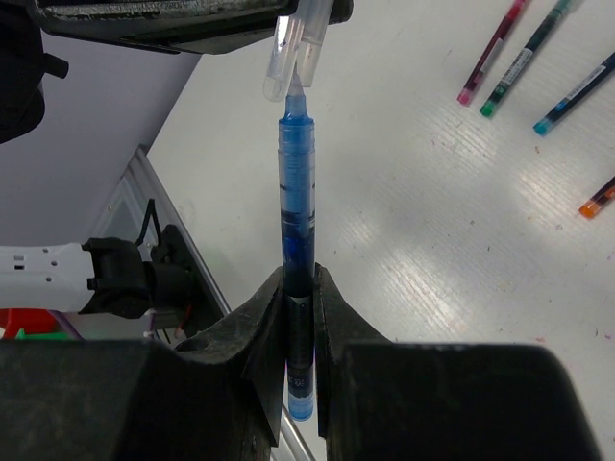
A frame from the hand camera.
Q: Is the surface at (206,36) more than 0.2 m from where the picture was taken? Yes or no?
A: No.
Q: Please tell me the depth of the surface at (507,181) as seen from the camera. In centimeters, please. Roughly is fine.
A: 31
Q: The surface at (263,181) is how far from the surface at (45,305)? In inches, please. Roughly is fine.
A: 11
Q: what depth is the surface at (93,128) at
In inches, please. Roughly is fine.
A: 24
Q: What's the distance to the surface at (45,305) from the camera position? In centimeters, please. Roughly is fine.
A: 39
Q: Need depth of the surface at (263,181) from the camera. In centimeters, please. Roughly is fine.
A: 48
